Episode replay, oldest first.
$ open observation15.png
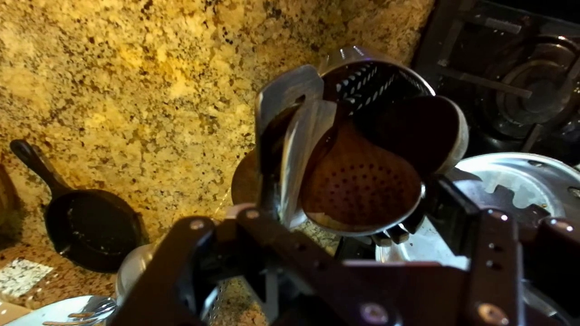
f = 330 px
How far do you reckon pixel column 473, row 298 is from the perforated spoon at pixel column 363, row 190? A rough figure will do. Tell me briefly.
Estimated: 16 centimetres.
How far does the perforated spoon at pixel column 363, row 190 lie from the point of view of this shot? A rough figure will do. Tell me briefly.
I'd say 23 centimetres.
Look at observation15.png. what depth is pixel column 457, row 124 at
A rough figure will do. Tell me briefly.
I'd estimate 22 centimetres.
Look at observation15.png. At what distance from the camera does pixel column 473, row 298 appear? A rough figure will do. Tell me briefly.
Approximately 7 centimetres.
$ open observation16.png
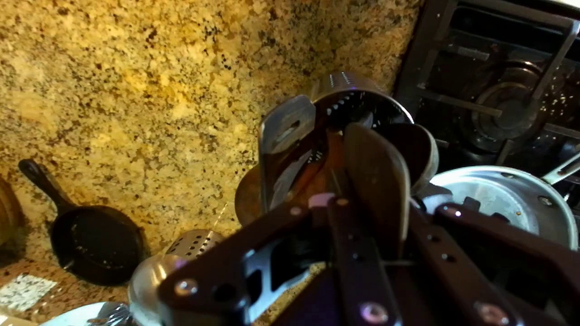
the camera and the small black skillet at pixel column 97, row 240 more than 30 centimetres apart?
Yes.
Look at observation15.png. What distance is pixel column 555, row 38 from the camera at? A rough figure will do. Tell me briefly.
Close to 40 centimetres.
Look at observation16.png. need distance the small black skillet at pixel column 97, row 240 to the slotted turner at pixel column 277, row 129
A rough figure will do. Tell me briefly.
Somewhere around 50 centimetres.
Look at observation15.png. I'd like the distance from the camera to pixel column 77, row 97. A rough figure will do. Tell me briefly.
It's about 48 centimetres away.
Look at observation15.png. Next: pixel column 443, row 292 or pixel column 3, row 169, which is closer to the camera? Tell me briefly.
Looks like pixel column 443, row 292.
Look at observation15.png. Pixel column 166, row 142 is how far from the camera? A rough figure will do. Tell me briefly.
Looks like 50 centimetres.
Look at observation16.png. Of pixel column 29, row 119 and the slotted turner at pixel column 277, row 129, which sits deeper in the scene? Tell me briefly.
My answer is pixel column 29, row 119.
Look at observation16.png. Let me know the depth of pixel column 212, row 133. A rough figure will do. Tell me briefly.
Maybe 51 centimetres.
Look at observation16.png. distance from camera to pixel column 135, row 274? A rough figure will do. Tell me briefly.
The camera is 33 centimetres from pixel column 135, row 274.
